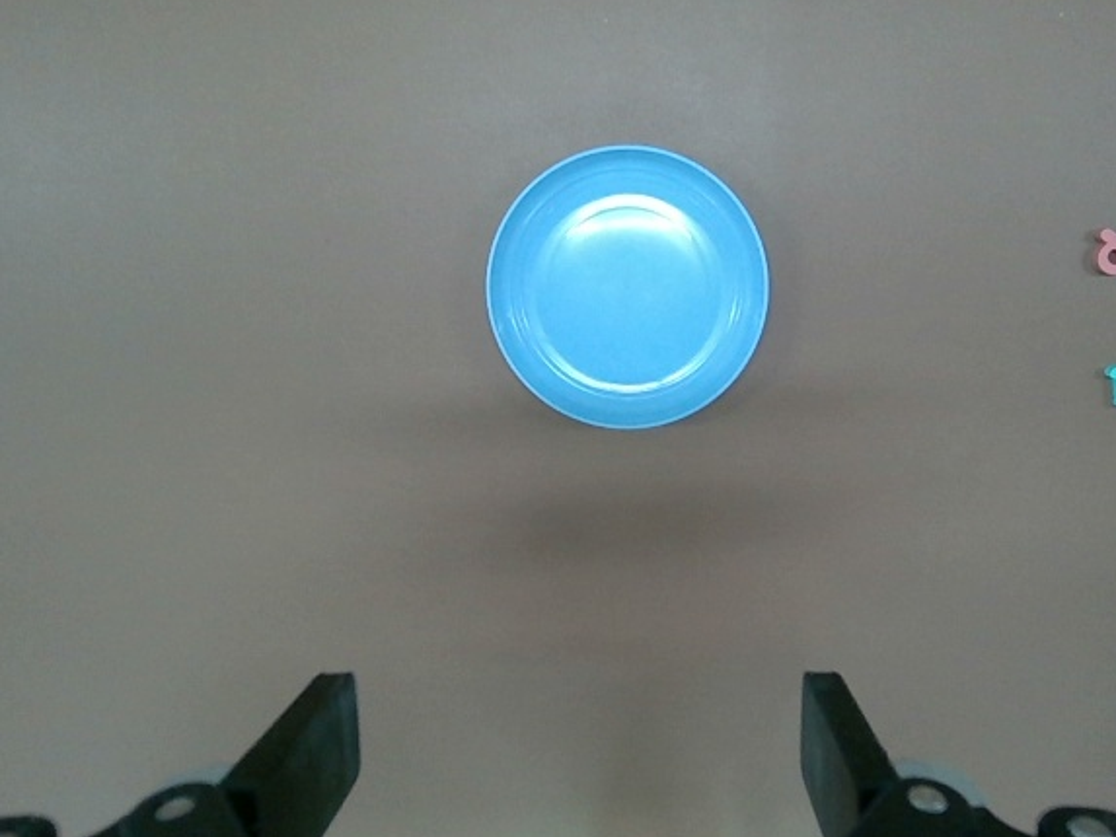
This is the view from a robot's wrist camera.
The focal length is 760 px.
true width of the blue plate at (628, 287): 19.9cm
